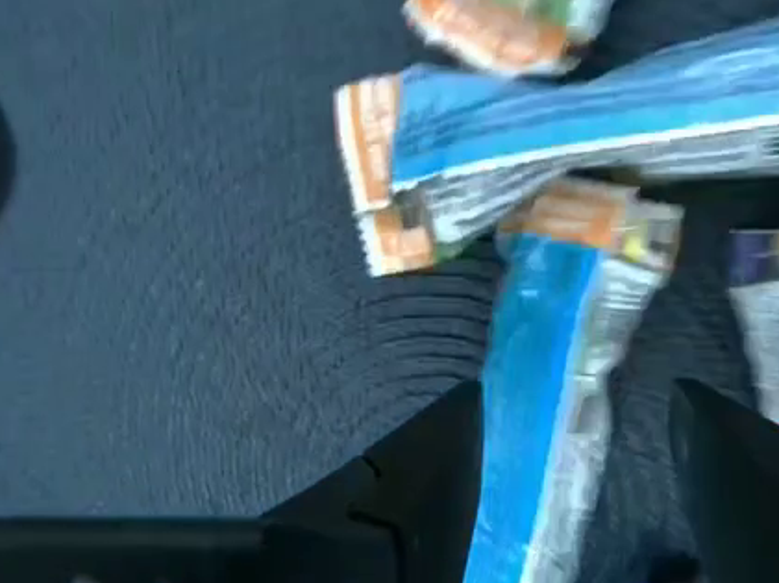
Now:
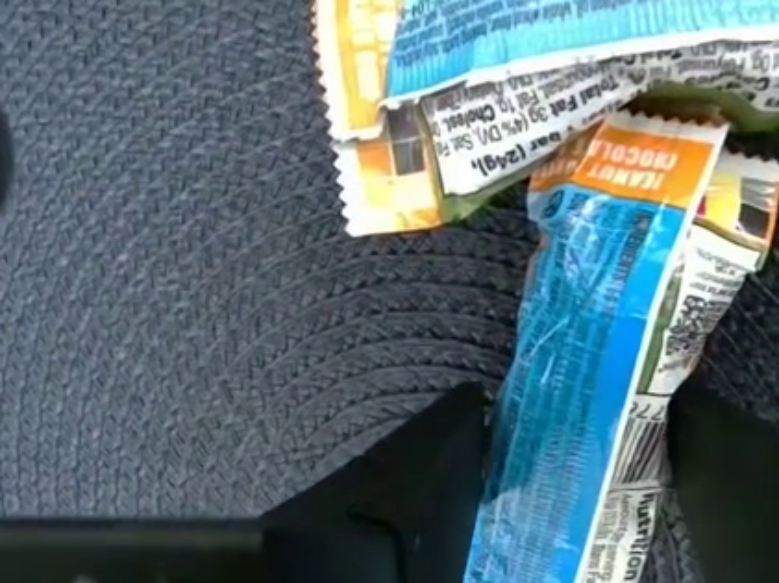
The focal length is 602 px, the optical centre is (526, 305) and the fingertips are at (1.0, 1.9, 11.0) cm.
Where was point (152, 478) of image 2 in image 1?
[231, 447]
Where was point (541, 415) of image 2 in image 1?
[511, 389]
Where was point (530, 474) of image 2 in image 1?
[503, 431]
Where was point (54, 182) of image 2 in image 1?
[142, 229]
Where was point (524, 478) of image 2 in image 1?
[500, 433]
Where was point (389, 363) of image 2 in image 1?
[404, 356]
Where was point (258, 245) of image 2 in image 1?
[301, 273]
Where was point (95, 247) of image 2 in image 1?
[177, 276]
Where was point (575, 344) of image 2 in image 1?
[528, 343]
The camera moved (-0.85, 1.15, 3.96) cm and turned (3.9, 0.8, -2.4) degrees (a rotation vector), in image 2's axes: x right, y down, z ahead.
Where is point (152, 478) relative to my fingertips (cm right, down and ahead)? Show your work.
Same point in image 1: (231, 447)
Lens distortion: small
With the camera's turn undone = (231, 447) rotated by (-3.9, -0.8, 2.4) degrees = (208, 479)
Parallax in x = 208 − 152 = 56 px
Pixels from centre = 208 − 526 = -318 px
Depth = (focal length × move right − pixels from centre × move ahead) / parallax = (602 × (-0.85) − (-318) × 3.96) / 56 = (-511.7 − (-1259.28)) / 56 = 747.58 / 56 = 13.3 cm
Right of the camera = (x − centre x) × depth / focal length = (152 − 526) × 13.3 / 602 = -8.3 cm
Down from the camera = (y − centre y) × depth / focal length = (478 − 305) × 13.3 / 602 = 3.8 cm
Offset = (right, down, depth) − fingertips = (-8.3, 3.8, 13.3) − (1.0, 1.9, 11.0) = (-9.3, 1.9, 2.3) cm
Would closing now pinch that exact spot? no
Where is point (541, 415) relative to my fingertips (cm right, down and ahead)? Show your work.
Same point in image 1: (511, 389)
Lens distortion: small
With the camera's turn undone = (511, 389) rotated by (-3.9, -0.8, 2.4) degrees = (498, 430)
Parallax in x = 498 − 541 = -43 px
Pixels from centre = 498 − 526 = -28 px
Depth = (focal length × move right − pixels from centre × move ahead) / parallax = (602 × (-0.85) − (-28) × 3.96) / (-43) = (-511.7 − (-110.88)) / (-43) = -400.82 / (-43) = 9.3 cm
Right of the camera = (x − centre x) × depth / focal length = (541 − 526) × 9.3 / 602 = 0.2 cm
Down from the camera = (y − centre y) × depth / focal length = (415 − 305) × 9.3 / 602 = 1.7 cm
Offset = (right, down, depth) − fingertips = (0.2, 1.7, 9.3) − (1.0, 1.9, 11.0) = (-0.8, -0.2, -1.7) cm
Would closing now pinch that exact spot? yes
